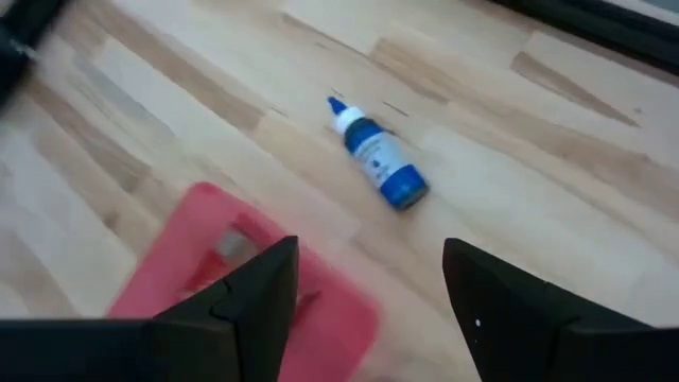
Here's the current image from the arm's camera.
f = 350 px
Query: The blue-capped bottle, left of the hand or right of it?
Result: right
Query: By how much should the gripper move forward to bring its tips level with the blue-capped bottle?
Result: approximately 16.3 cm
